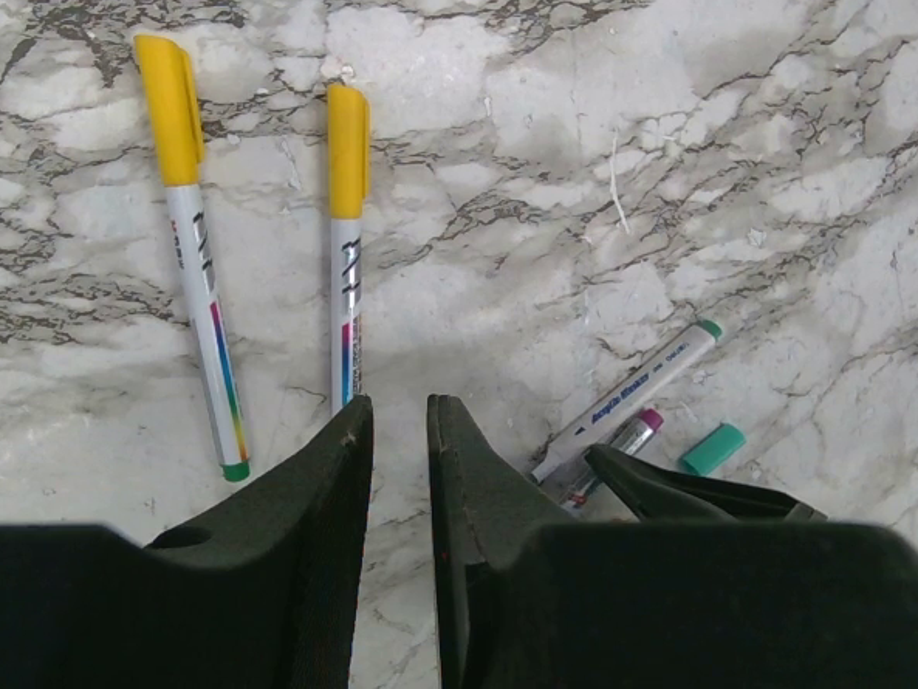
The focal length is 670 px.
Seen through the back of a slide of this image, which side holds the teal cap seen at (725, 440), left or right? Left.
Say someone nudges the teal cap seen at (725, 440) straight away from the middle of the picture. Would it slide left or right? Right.
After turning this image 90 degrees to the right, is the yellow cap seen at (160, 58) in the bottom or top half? Top.
